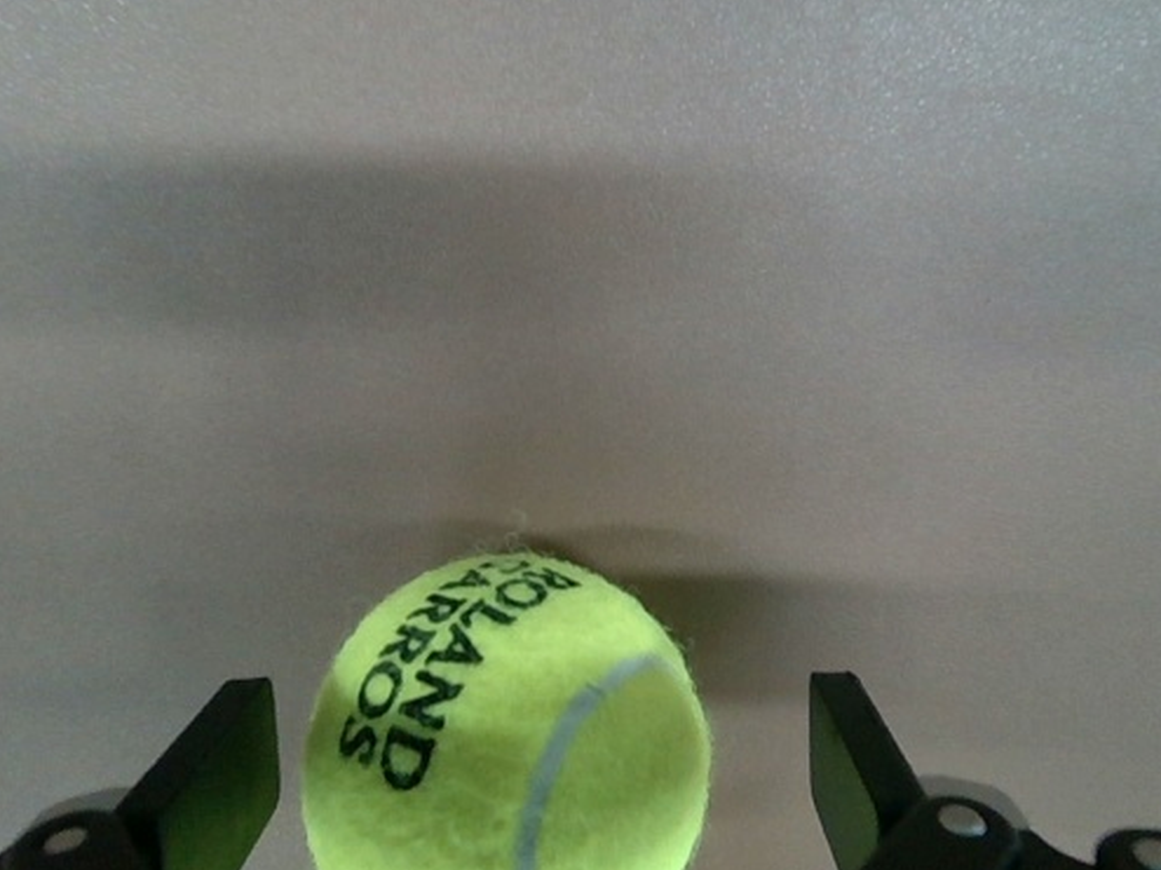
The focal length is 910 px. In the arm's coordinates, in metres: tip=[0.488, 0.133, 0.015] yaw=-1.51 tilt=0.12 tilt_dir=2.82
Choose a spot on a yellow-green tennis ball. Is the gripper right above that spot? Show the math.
Yellow-green tennis ball: at (510, 763)
Where the gripper would land: (554, 632)
Offset right in the picture ≈ 0.001 m
Offset up in the picture ≈ 0.019 m (as if seen from straight overhead; perspective puts the point's pixel below the landing spot)
Picture right, in the arm's axes = (cos(yaw), sin(yaw)) = (cos(-1.51), sin(-1.51)) = (0.061, -0.998)
Picture up, in the arm's axes = (-sin(yaw), cos(yaw)) = (0.998, 0.061)
Move = offset right × picture right + offset up × picture up = 0.001 × (0.061, -0.998) + 0.019 × (0.998, 0.061) = (0.019, 0.000) m
New position = tip + move = (0.488, 0.133) + (0.019, 0.000) = (0.507, 0.133) m
Distance to move = √(0.019² + 0.000²) = 0.019 m
Lined up (within 0.02 m)? 0.019 < 0.02, so yes
